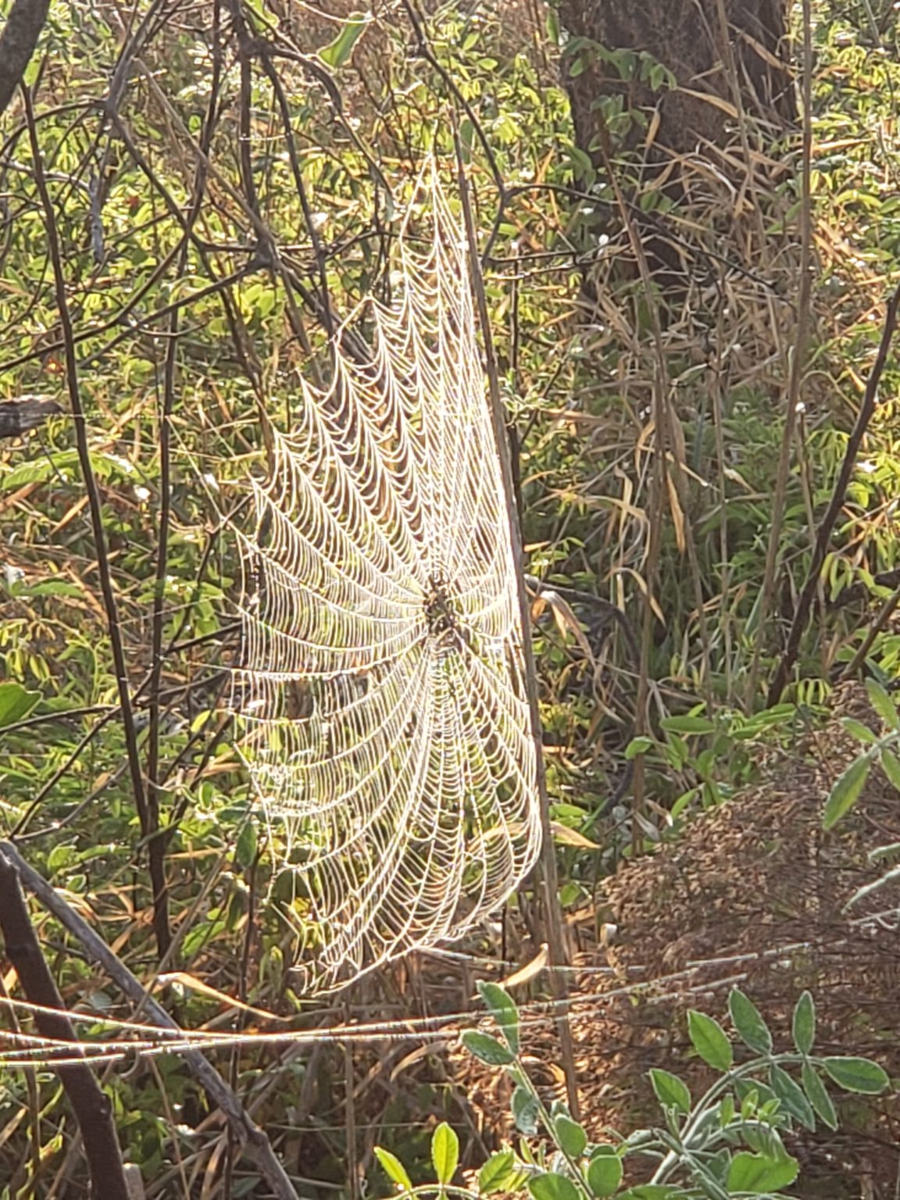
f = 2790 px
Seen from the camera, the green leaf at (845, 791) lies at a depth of 1.32 m.
